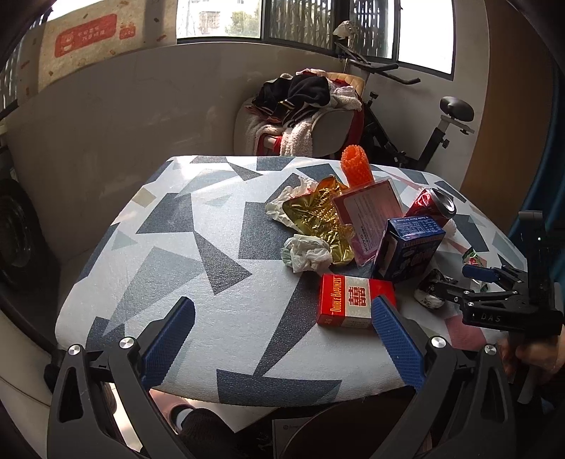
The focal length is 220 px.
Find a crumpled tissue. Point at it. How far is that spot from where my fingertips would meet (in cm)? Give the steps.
Where the fingertips would meet: pixel (280, 291), depth ≈ 13.1 cm
Crumpled tissue: pixel (305, 252), depth ≈ 25.2 cm
Ahead = object depth − fingertip depth = 25.2 − 13.1 = 12.1 cm
Right of the fingertips ≈ 2.9 cm
Down from the fingertips ≈ -1.4 cm
Straight-line distance = √(ahead² + right² + down²) = √(12.1² + 2.9² + (-1.4)²) = 12.5 cm
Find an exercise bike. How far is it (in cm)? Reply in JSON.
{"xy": [437, 132], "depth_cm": 83.1}
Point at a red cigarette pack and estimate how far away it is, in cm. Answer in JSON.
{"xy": [353, 300], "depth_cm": 21.6}
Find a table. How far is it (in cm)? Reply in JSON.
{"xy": [184, 247], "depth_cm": 30.1}
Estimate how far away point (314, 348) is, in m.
0.20
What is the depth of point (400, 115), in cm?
115.2
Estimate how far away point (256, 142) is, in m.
1.03
